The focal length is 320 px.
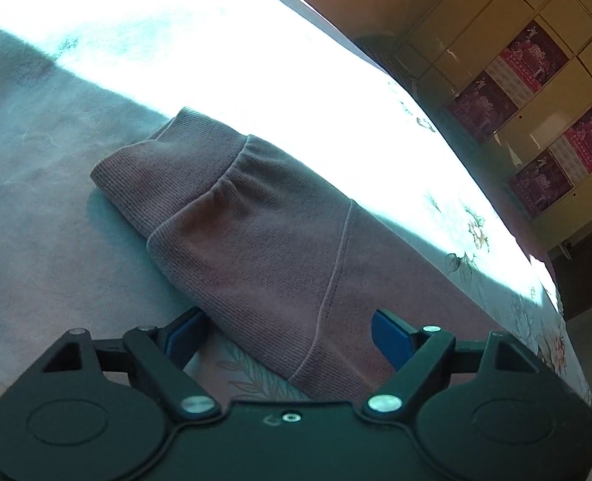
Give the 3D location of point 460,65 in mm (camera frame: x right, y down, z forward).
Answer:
(1217, -1291, 1861)

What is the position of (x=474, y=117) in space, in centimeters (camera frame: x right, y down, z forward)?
(134.9, -91.9, 199.7)

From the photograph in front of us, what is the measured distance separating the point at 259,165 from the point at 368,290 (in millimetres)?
108

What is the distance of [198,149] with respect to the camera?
18.0 cm

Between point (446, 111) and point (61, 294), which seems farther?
point (446, 111)

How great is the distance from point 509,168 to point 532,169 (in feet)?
0.66

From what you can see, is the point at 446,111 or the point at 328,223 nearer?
the point at 328,223

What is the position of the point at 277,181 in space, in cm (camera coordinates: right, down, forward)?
(-1.2, -3.9, 20.6)

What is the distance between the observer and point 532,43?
1.45m

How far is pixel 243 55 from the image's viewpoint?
0.884 ft

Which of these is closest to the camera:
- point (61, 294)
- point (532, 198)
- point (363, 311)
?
point (61, 294)

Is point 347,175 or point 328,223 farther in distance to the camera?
point 347,175

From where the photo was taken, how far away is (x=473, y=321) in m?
0.27

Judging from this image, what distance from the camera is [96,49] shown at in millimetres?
175

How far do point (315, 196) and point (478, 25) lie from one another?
243.4 centimetres

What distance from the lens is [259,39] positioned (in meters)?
0.30

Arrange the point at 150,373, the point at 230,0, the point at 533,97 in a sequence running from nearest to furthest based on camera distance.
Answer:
1. the point at 150,373
2. the point at 230,0
3. the point at 533,97

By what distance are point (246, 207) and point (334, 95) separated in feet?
0.70

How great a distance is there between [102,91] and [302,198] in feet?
0.53

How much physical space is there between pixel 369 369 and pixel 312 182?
133 millimetres

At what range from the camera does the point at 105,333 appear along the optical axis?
11.4 centimetres

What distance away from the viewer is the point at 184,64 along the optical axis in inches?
8.78

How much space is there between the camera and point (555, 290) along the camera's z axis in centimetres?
129.7
